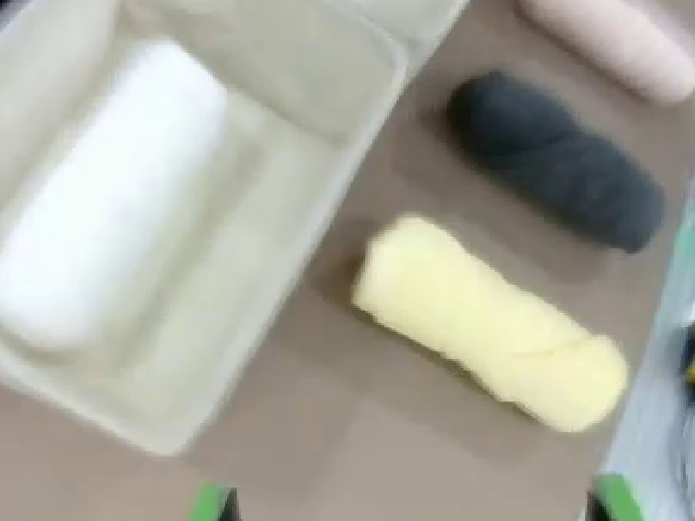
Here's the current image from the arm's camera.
1. how far away is the spot at x=117, y=392 from the camera in this shot
In centimetres, please. Tell me briefly.
Roughly 40.0 centimeters.
2. Estimate the true distance between the spot at x=265, y=190 and the spot at x=117, y=392. In centimetres, please. Tell me briefly.
About 18.4 centimeters apart.
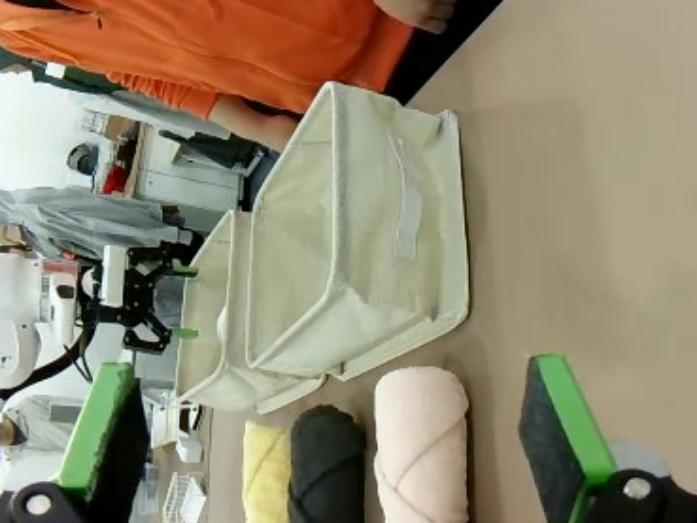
3. how far away is the spot at x=448, y=212 from the camera in this shot
In centimetres, please. Tell me briefly.
Roughly 60.9 centimeters.
4. Estimate the true distance between the spot at x=448, y=212 and the spot at x=293, y=185. In centimetres, please. Tell me briefly.
About 26.5 centimeters apart.
